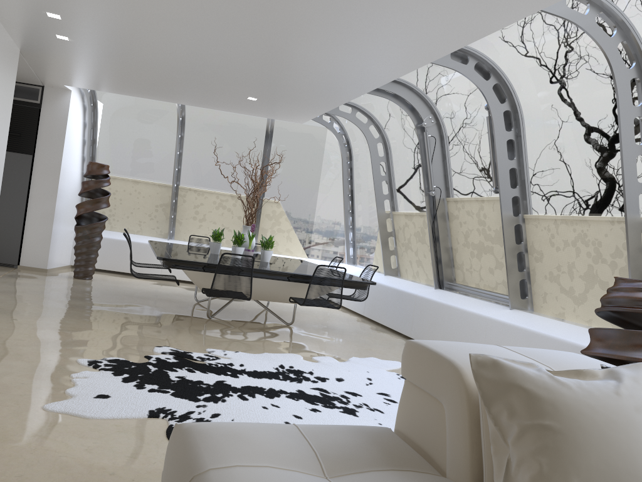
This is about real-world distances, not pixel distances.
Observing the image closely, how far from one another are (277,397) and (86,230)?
18.8 feet

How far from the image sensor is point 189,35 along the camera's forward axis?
5245 millimetres

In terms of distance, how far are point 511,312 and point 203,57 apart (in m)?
4.21

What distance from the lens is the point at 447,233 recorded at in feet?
23.8

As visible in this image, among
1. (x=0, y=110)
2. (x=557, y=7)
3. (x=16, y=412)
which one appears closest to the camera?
(x=16, y=412)

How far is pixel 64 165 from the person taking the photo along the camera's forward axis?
29.2 ft

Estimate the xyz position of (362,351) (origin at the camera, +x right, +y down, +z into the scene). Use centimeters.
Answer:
(47, 123, 621)

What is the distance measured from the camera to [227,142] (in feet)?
32.7

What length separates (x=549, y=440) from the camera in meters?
1.56

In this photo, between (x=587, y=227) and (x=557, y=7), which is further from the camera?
(x=587, y=227)

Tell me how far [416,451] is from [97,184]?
7.61 m

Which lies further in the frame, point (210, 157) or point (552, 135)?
point (210, 157)

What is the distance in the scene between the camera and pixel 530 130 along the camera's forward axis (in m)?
5.64

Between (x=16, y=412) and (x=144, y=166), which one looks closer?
(x=16, y=412)

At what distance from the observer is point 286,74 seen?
20.0 feet

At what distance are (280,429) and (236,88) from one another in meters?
5.74

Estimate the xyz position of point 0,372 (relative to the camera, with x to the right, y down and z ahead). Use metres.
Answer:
(-2.15, 0.88, 3.73)

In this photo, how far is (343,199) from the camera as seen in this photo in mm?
10144

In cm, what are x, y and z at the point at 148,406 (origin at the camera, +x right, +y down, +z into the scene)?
(-108, 103, 346)

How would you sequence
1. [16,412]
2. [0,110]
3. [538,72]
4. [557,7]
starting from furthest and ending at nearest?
[0,110]
[538,72]
[557,7]
[16,412]

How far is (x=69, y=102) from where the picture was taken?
877 cm

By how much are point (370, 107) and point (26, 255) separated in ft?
19.2

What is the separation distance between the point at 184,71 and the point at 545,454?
609cm
